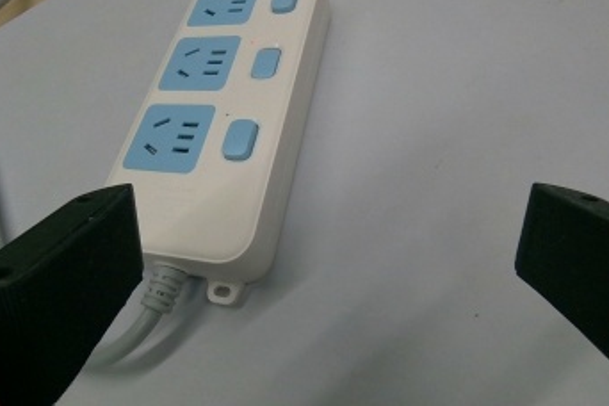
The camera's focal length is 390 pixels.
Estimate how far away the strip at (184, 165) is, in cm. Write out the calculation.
True size ~ 7.4 cm
Opposite edges: (121, 151), (290, 189)
Apparent size = sqrt((290 - 121)**2 + (189 - 151)**2) = 173 px
Depth = focal length * true size / apparent size = 390 * 7.4 / 173 = 16.7 cm
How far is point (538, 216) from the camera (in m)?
0.085
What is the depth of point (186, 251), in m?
0.136
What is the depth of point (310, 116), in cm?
18.8
